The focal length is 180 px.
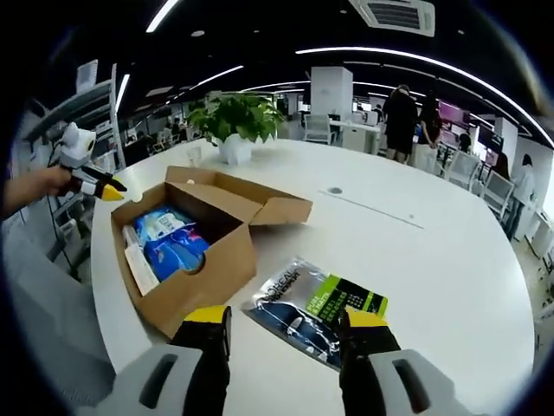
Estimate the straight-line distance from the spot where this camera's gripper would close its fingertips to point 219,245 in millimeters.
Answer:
99

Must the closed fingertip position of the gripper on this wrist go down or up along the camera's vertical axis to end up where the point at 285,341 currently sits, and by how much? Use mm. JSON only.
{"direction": "down", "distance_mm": 78}

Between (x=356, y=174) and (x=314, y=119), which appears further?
(x=314, y=119)

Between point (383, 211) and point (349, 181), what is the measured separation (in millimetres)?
184

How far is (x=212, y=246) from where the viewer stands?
0.566 ft

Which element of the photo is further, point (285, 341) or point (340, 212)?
point (340, 212)

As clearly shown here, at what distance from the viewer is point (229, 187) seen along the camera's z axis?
0.442 metres

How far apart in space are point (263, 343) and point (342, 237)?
22.7cm

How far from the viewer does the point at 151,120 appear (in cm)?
424.7

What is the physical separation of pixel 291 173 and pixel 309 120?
292.2 centimetres

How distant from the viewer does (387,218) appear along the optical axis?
0.370 metres

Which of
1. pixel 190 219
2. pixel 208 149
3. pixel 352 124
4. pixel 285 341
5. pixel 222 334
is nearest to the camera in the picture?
pixel 222 334

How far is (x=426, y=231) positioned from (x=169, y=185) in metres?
0.586

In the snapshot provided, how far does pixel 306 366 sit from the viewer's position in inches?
5.88

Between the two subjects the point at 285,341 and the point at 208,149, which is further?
the point at 208,149

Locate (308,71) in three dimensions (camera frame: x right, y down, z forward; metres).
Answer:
(0.743, -4.725, 4.235)

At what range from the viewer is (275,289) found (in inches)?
9.24

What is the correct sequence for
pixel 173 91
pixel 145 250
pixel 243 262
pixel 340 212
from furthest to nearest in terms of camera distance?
pixel 173 91 → pixel 340 212 → pixel 145 250 → pixel 243 262

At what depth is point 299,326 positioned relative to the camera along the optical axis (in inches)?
7.43

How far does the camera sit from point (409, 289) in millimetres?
216

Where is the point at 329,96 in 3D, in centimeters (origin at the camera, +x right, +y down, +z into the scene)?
(128.8, -364.6, 426.4)

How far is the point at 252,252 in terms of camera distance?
0.752 feet

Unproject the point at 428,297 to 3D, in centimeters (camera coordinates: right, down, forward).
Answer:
(21.8, 11.4, 19.7)

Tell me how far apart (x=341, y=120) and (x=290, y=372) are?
5.528 meters

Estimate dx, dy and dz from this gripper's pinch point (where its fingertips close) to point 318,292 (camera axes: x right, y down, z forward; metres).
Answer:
(0.034, 0.037, 0.100)

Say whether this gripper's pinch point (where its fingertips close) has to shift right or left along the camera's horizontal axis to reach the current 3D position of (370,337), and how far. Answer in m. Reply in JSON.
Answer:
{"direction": "right", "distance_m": 0.029}

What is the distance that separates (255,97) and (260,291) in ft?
2.232
